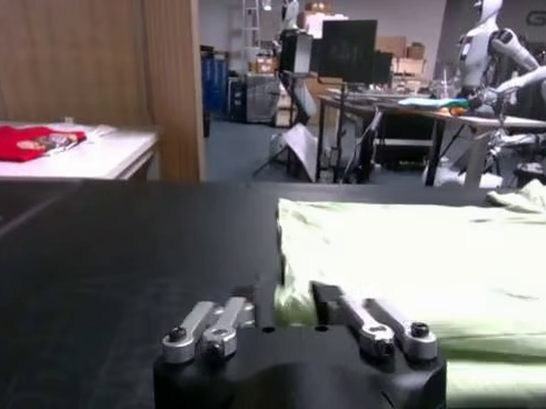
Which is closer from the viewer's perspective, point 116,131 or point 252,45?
point 116,131

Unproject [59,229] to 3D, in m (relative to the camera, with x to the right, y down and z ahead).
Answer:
(-0.244, 0.028, 0.414)

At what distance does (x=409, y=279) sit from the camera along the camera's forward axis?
0.332 m

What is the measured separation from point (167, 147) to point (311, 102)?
286.4 centimetres

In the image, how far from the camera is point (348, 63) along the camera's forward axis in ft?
6.889

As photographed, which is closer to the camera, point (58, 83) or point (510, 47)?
point (58, 83)

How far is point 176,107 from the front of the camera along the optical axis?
1.084m

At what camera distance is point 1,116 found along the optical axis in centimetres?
119.5

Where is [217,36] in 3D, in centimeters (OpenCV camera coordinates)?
(-105.6, -318.9, 690.6)

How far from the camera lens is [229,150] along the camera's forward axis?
4.389 metres

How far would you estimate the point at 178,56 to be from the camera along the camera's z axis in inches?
38.98

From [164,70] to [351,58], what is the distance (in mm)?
1301

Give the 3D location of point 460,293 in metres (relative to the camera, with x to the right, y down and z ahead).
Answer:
(0.156, 0.074, 0.301)

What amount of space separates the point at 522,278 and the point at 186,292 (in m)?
0.308

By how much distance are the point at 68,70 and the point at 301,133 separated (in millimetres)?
2368

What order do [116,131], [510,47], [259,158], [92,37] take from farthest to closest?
1. [259,158]
2. [510,47]
3. [92,37]
4. [116,131]

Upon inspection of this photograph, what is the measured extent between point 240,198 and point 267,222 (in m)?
0.089

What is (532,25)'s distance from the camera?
20.443ft

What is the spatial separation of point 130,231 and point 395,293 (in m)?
0.290

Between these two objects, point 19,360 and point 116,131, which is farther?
point 116,131

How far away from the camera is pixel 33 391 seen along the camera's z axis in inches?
8.29

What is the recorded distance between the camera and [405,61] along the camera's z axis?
21.068 ft

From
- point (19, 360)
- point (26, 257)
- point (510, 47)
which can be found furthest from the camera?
point (510, 47)
